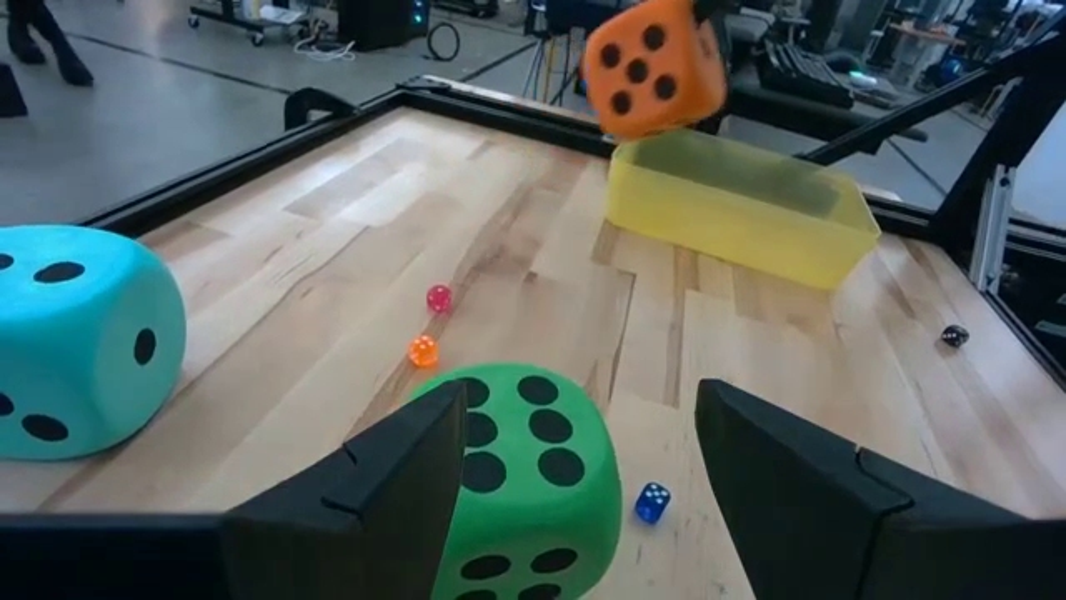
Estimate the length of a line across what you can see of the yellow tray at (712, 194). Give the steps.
Real span ≈ 24.6 cm
Opposite edges: (612, 164), (875, 244)
Span in the image = sqrt((875 - 612)^2 + (244 - 164)^2) = 275 px
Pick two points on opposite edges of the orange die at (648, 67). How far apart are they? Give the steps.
Real span ≈ 9.4 cm
Opposite edges: (586, 85), (716, 48)
Span in the image = sqrt((716 - 586)^2 + (85 - 48)^2) = 135 px
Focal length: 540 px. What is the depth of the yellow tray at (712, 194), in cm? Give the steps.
Distance = focal length * real span / span in the image = 540 * 24.6 / 275 = 48.3 cm
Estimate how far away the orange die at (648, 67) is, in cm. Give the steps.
Distance = focal length * real span / span in the image = 540 * 9.4 / 135 = 37.6 cm
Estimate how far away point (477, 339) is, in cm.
36.9
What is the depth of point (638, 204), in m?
0.528
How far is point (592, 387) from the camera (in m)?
0.349
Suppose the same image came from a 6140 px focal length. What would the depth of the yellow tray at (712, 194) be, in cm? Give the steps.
Distance = focal length * real span / span in the image = 6140 * 24.6 / 275 = 549.3 cm
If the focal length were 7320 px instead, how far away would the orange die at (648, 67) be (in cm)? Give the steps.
Distance = focal length * real span / span in the image = 7320 * 9.4 / 135 = 509.7 cm
